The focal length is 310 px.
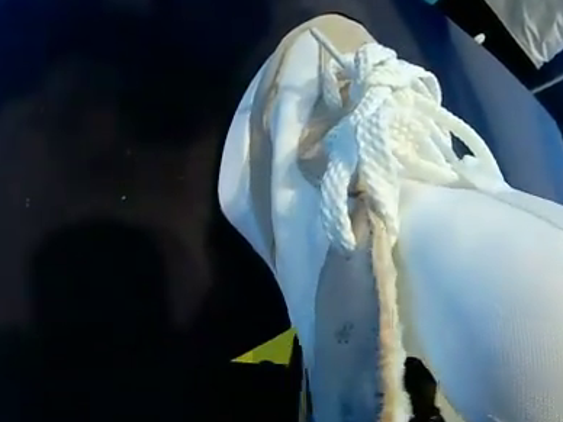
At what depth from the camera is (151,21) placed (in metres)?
0.16

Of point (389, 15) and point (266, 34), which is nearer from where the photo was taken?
point (266, 34)

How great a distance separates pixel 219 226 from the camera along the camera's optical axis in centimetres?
15.1

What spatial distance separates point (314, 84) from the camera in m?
0.12

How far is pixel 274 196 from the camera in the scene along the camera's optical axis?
10.6 cm

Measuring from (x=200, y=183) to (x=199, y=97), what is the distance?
5.1cm

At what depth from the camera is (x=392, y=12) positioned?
0.915 feet

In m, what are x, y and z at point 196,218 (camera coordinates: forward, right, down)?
(0.147, -0.042, 0.003)

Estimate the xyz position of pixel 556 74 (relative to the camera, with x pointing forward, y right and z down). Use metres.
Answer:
(1.017, 1.437, -0.754)

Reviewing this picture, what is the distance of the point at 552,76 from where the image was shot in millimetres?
1045

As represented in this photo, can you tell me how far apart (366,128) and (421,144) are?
2.2 cm

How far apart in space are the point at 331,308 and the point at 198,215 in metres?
0.09

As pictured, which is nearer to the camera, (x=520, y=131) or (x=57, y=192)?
(x=57, y=192)

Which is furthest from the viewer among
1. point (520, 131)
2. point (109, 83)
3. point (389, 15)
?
point (520, 131)

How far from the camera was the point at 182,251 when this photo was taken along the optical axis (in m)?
0.14

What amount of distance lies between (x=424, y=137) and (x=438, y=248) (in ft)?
0.14

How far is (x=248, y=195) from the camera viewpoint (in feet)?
0.43

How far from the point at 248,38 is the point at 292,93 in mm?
105

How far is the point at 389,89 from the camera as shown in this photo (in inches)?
3.87

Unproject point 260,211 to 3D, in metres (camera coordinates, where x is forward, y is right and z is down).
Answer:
(0.126, -0.009, 0.000)

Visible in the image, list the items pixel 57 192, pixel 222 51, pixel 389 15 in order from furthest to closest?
1. pixel 389 15
2. pixel 222 51
3. pixel 57 192

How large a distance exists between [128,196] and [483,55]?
0.53m

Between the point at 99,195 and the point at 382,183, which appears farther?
the point at 99,195
